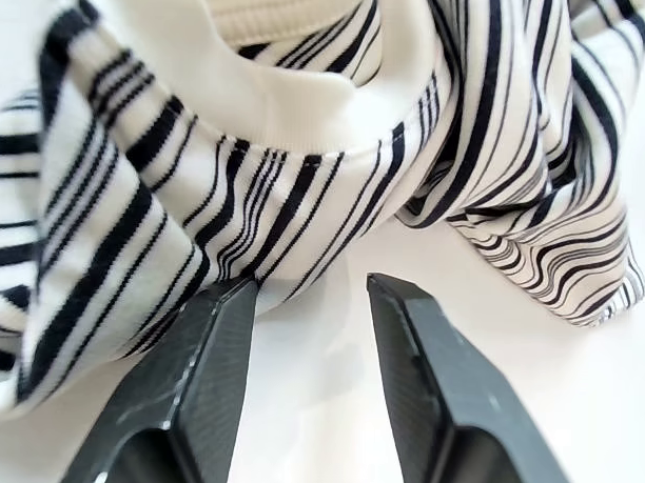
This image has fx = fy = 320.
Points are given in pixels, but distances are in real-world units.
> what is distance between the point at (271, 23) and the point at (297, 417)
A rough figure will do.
4 inches
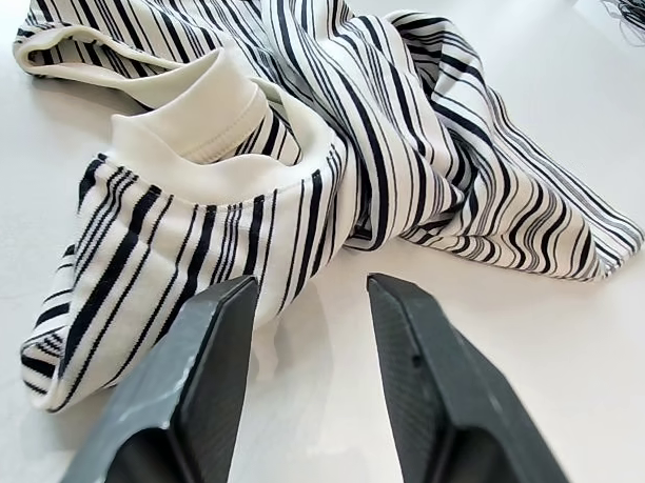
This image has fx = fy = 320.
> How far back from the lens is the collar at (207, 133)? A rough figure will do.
5 inches
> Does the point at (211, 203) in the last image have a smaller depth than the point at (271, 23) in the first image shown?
Nope
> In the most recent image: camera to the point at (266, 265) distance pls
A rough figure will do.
5 inches
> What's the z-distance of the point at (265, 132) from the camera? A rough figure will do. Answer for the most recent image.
5 inches
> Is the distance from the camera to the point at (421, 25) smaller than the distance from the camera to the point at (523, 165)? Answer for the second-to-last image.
Yep
